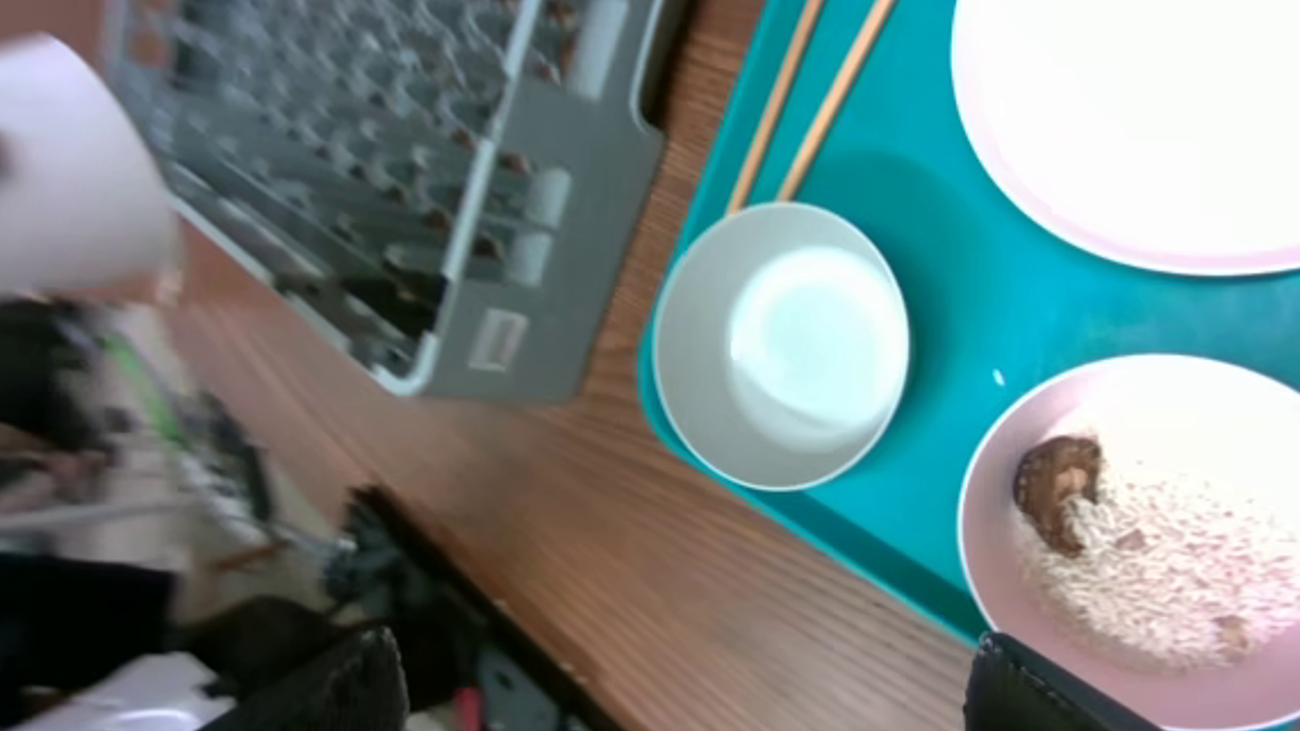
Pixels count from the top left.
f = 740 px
* **the dish rack near (x=406, y=144) to the bowl near (x=782, y=333) straight line (inches):** 12
* **width of the bowl near (x=782, y=333) (inches):** 4
* **the dish rack/the bowl near (x=782, y=333) closer to camera:** bowl
